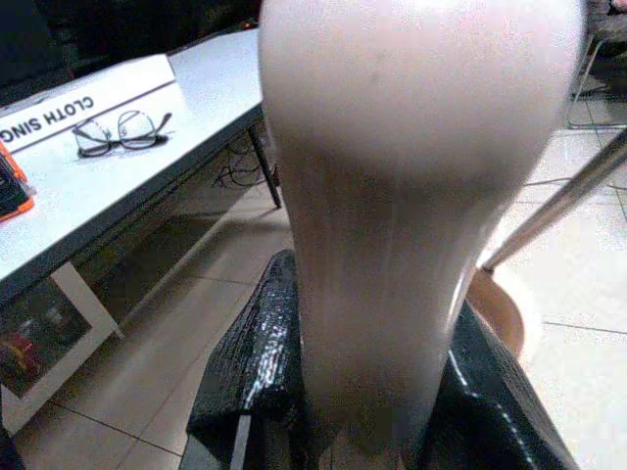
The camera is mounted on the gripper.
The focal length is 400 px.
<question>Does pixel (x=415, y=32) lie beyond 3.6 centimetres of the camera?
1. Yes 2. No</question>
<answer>1</answer>
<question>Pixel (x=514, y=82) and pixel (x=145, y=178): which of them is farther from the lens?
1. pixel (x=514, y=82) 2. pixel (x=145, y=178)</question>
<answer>2</answer>
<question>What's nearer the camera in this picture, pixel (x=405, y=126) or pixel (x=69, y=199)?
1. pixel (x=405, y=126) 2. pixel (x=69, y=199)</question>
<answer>1</answer>
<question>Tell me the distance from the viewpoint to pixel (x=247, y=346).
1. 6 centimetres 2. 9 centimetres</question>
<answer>1</answer>
